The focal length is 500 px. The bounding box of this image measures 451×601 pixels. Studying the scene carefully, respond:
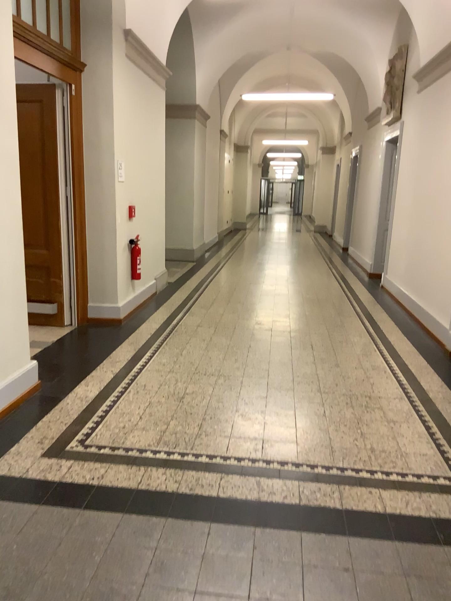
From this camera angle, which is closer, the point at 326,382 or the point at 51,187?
the point at 326,382

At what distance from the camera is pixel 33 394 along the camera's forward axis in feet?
11.6

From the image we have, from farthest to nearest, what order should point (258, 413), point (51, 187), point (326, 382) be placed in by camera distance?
point (51, 187) → point (326, 382) → point (258, 413)

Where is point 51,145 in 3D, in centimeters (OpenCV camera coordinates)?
(-172, -147, 496)

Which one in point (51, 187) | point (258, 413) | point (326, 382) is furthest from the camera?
point (51, 187)

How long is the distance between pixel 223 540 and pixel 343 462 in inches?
36.9

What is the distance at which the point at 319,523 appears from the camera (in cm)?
226

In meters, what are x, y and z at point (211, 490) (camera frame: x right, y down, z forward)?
(-0.07, 0.98, 2.48)

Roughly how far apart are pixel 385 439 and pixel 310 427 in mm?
459

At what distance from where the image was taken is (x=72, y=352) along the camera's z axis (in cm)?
442

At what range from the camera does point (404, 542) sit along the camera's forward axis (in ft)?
7.08

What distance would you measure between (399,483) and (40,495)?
5.91ft

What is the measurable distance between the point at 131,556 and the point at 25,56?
3666 millimetres

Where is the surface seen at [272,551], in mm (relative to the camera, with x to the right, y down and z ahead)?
(200, 1075, 2080)

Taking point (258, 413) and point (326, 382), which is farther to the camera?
point (326, 382)

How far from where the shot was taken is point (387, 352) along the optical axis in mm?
4680

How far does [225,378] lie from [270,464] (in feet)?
4.15

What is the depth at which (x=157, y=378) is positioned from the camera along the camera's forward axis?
12.8ft

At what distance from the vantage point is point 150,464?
8.84 feet

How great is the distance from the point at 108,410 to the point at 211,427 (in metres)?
0.72

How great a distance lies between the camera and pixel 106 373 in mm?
3965

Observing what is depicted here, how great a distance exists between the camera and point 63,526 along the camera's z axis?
86.3 inches
